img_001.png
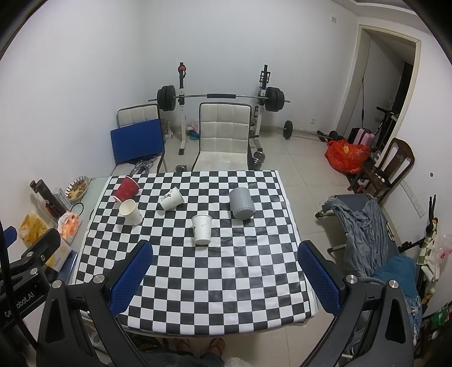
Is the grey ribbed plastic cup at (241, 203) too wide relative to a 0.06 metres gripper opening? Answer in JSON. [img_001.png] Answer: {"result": true}
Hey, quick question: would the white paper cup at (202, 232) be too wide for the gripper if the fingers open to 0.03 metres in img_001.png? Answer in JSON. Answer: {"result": true}
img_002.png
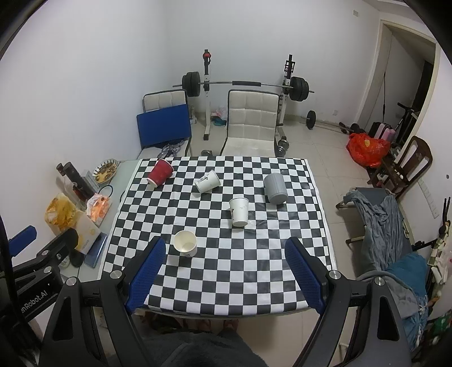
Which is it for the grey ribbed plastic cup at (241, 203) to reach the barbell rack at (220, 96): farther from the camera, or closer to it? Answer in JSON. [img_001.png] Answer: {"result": "farther"}
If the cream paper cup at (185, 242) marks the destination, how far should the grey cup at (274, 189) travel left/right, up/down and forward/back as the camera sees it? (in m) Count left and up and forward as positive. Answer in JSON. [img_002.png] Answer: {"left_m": 0.314, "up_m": -0.170, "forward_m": -0.128}
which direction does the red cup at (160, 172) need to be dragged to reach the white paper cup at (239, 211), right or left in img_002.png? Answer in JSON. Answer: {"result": "right"}
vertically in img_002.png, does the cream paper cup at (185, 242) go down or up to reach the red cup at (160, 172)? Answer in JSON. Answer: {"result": "up"}
